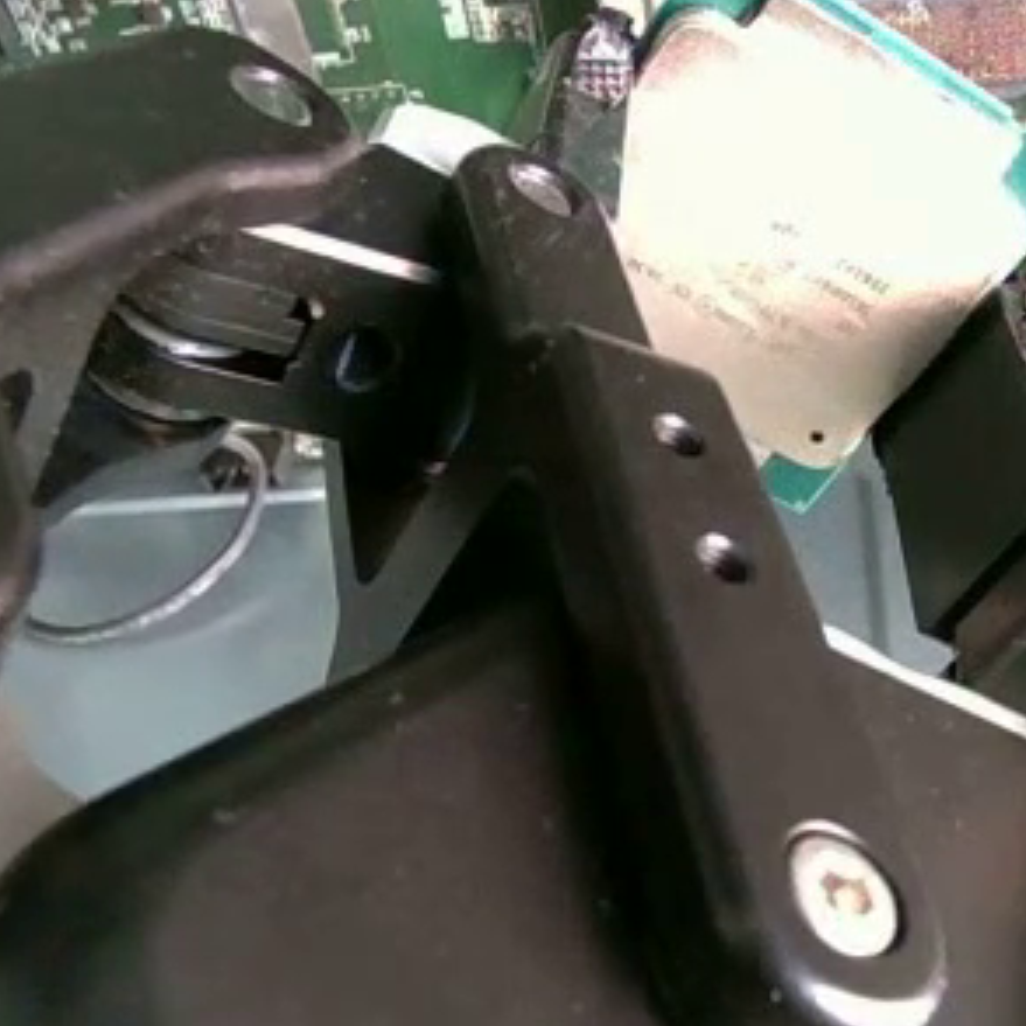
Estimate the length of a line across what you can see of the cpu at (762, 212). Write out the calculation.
Real size ~ 4.2 cm
Opposite edges: (625, 119), (946, 338)
Size in pixels = sqrt((946 - 625)**2 + (338 - 119)**2) = 389 px
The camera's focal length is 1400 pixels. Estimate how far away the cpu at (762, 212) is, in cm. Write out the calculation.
Distance from the camera = focal length * real size / size in pixels = 1400 * 4.2 / 389 = 15.1 cm
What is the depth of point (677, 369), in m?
0.101
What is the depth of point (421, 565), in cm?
10.8
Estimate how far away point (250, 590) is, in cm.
25.1
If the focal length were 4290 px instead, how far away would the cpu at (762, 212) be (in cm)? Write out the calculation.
Distance from the camera = focal length * real size / size in pixels = 4290 * 4.2 / 389 = 46.3 cm
